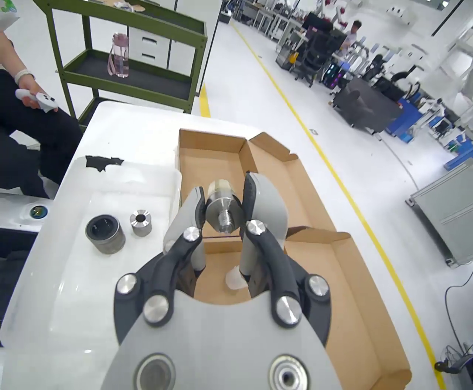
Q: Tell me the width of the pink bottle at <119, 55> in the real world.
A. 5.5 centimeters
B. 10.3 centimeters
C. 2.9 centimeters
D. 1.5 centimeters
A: B. 10.3 centimeters
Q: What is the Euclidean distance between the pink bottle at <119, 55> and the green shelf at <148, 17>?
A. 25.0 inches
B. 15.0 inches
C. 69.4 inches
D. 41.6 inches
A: B. 15.0 inches
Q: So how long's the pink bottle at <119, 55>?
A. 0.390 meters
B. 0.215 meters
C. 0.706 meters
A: B. 0.215 meters
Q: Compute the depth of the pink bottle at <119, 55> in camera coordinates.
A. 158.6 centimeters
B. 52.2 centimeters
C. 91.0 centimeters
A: C. 91.0 centimeters
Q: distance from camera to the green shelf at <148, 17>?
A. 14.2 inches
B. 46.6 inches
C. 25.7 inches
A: C. 25.7 inches
